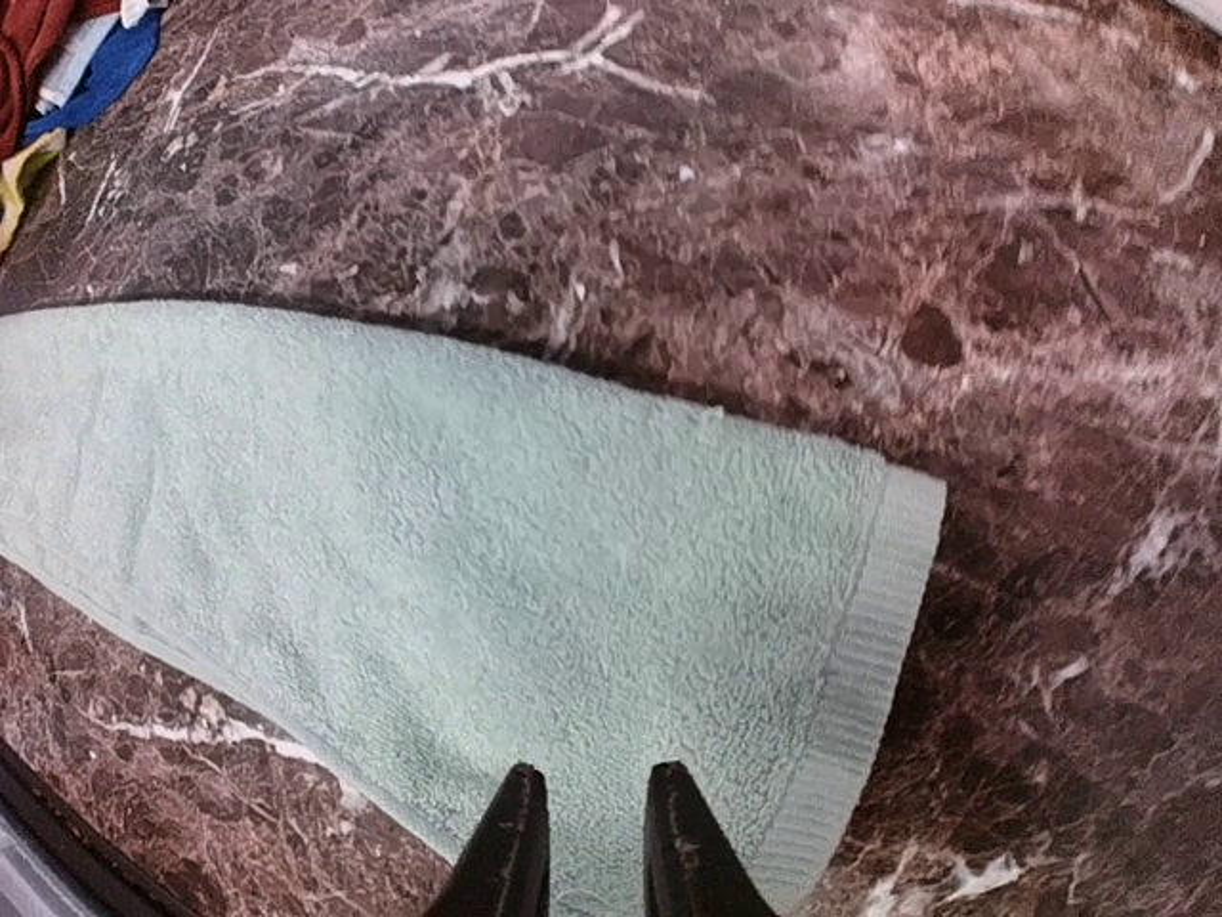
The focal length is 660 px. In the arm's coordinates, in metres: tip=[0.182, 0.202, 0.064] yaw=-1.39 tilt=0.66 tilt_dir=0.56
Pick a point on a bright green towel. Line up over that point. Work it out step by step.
Bright green towel: pixel (461, 562)
Where the gripper would land: (651, 729)
Error right in the image ≈ -0.048 m
Error up in the image ≈ 0.037 m
Image right, in the arm's axes = (cos(yaw), sin(yaw)) = (cos(-1.39), sin(-1.39)) = (0.180, -0.984)
Image up, in the arm's axes = (-sin(yaw), cos(yaw)) = (0.984, 0.180)
Move = error right * image right + error up * image up = -0.048 * (0.180, -0.984) + 0.037 * (0.984, 0.180) = (0.028, 0.054) m
Goal = tip + move = (0.182, 0.202) + (0.028, 0.054) = (0.210, 0.256) m
Distance to move = sqrt(0.028^2 + 0.054^2) = 0.061 m
Lined up already (within 0.02 m)? 0.061 >= 0.02, so no
